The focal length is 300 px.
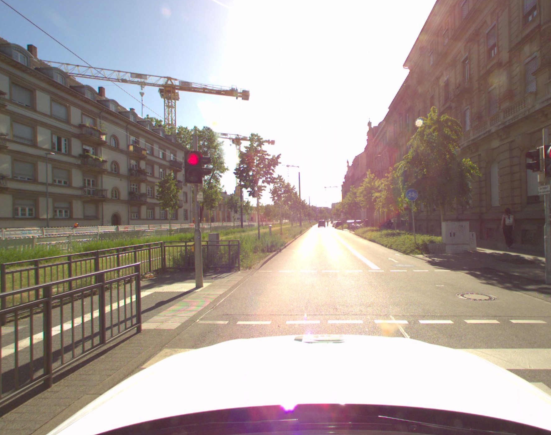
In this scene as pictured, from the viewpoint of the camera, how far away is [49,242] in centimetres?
1738

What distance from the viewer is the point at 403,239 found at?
16.5m

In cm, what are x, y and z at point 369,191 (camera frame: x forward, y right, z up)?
(3426, 1114, 301)

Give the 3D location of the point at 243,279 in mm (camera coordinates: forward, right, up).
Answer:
(8303, -792, -1638)

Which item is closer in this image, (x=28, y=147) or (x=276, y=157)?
(x=276, y=157)

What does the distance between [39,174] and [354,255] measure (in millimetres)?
30160

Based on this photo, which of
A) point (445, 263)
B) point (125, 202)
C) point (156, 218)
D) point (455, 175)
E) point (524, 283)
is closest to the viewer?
point (524, 283)

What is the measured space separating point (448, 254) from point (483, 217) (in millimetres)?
8452

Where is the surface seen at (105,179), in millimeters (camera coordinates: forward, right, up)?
(38589, -19400, 4371)

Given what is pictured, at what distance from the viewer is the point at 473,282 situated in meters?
6.92

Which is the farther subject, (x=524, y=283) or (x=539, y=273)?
(x=539, y=273)

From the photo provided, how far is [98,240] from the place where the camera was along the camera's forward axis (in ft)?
68.7

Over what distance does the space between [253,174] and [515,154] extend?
46.5 ft

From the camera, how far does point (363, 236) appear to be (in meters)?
27.0

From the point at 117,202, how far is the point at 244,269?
35.6 metres

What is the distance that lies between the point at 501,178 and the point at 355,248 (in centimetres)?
928

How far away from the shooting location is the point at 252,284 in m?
7.55

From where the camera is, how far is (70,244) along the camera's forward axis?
18689mm

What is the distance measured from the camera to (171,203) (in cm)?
2810

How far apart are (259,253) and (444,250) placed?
8527 millimetres

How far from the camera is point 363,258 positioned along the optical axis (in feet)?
40.4

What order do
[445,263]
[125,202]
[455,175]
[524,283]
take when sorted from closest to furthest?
[524,283] < [445,263] < [455,175] < [125,202]

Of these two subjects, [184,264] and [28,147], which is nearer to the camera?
[184,264]
